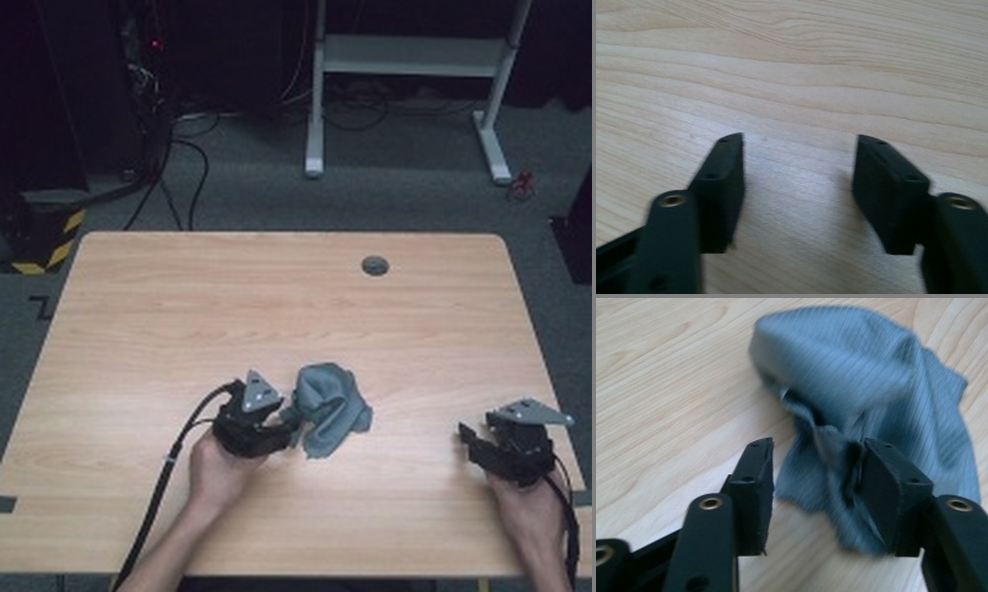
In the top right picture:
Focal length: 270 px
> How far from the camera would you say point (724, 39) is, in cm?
Approximately 15 cm.
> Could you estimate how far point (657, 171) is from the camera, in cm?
It's 11 cm away.
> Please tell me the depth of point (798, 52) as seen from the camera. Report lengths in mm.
Estimated at 149 mm.
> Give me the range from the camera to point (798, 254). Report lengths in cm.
Estimated at 10 cm.
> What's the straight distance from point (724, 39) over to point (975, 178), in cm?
About 14 cm.
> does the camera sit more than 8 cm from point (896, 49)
yes
